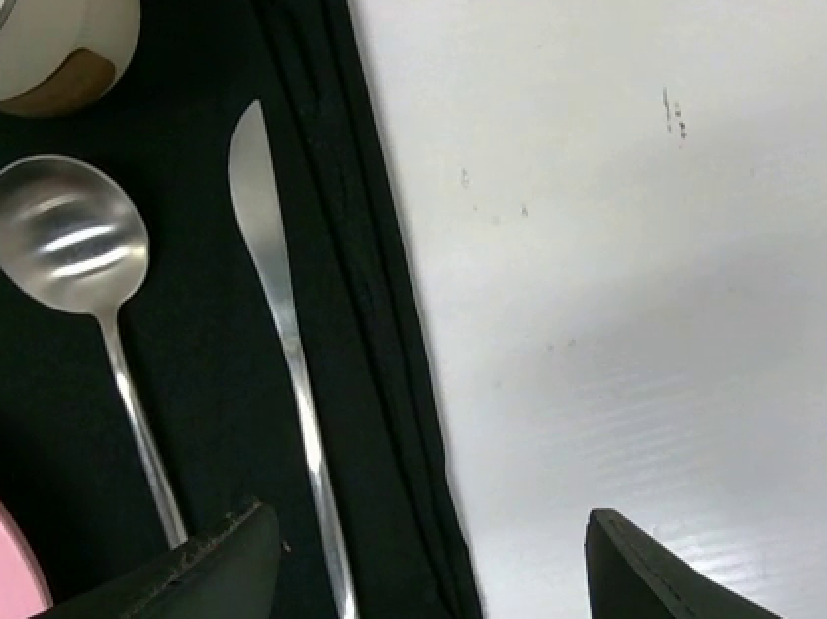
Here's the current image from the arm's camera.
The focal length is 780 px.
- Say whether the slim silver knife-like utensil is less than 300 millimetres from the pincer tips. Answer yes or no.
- yes
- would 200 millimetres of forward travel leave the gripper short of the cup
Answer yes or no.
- no
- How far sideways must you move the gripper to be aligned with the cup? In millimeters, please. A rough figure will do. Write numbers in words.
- left by ninety-eight millimetres
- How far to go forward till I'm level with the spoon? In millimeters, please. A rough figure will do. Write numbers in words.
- one hundred nineteen millimetres
